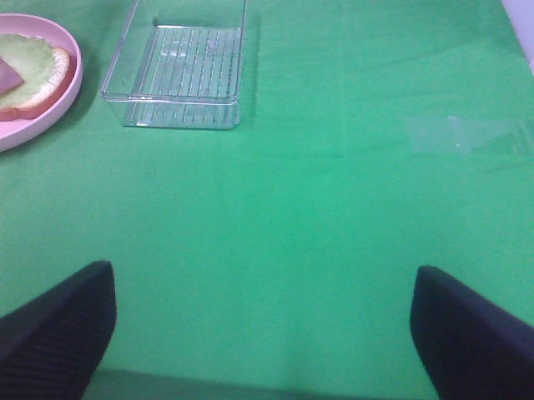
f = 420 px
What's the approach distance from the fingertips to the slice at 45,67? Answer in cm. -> 36.4
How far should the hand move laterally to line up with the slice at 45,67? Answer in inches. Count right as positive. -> -8.9
